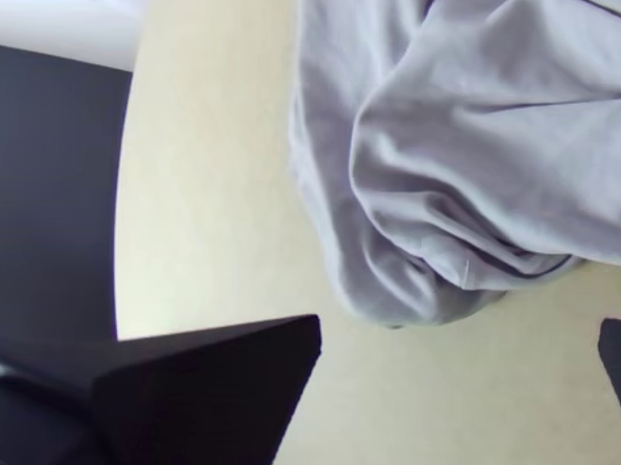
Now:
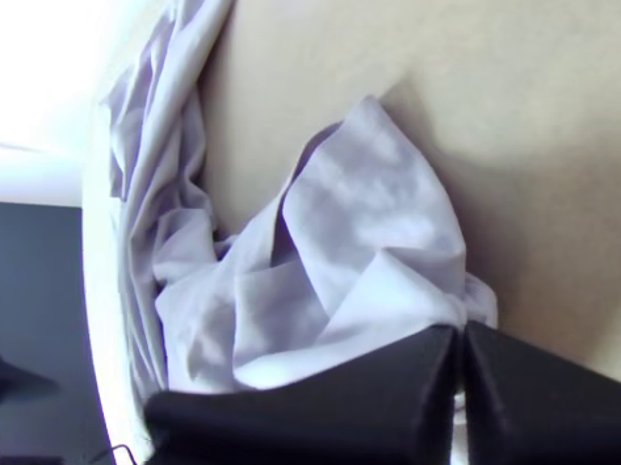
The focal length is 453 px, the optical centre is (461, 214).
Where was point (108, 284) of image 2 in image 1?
[167, 151]
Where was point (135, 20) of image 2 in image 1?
out of view
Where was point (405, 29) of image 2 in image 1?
out of view
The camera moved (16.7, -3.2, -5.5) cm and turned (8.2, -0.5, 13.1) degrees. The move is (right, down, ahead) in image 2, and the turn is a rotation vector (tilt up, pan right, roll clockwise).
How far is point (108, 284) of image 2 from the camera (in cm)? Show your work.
Same point in image 1: (167, 151)
Lens distortion: too large to triangulate
Depth by eye ≈ 48.4 cm
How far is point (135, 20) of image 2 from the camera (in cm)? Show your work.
Same point in image 1: out of view, so can't triangulate
Depth by eye ≈ 49.8 cm
